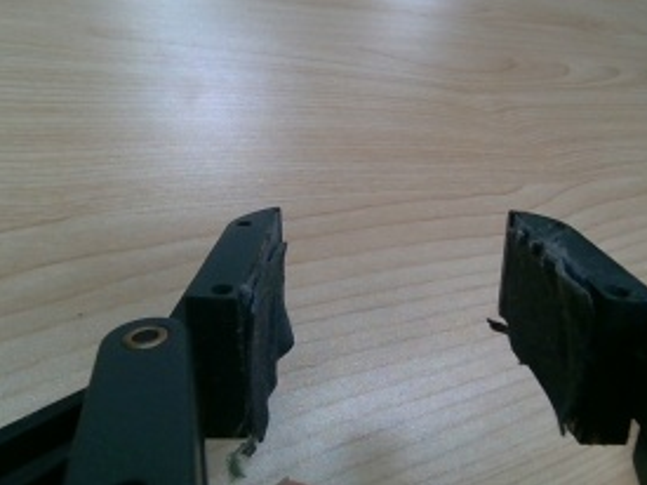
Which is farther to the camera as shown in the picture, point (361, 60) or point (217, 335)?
point (361, 60)

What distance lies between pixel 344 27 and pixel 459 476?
0.209 metres

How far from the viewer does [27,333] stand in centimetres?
11.4

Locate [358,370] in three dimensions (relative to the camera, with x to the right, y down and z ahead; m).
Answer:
(0.009, 0.033, 0.129)

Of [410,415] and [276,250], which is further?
[410,415]

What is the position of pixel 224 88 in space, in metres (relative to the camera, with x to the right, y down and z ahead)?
(-0.037, -0.057, 0.191)

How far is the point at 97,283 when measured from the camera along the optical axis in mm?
126

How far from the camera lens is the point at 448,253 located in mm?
167

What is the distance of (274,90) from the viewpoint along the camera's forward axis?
200mm

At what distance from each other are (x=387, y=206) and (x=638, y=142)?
0.565 feet

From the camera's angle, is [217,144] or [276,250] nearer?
[276,250]

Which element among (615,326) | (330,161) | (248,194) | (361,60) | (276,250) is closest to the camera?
(615,326)

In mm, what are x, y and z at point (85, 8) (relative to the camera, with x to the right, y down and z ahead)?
(-92, -91, 201)

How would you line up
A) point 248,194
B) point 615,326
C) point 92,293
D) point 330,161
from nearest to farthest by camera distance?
point 615,326
point 92,293
point 248,194
point 330,161

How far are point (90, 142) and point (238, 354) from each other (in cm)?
10.9

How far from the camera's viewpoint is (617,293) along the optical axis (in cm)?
7.2

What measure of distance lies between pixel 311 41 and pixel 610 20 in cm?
29.0

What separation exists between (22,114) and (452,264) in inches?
5.50

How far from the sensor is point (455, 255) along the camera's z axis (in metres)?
0.167

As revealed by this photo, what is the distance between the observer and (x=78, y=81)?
0.172 m

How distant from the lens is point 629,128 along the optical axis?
268 mm

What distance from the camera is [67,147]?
0.498 feet

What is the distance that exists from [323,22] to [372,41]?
2.6 cm
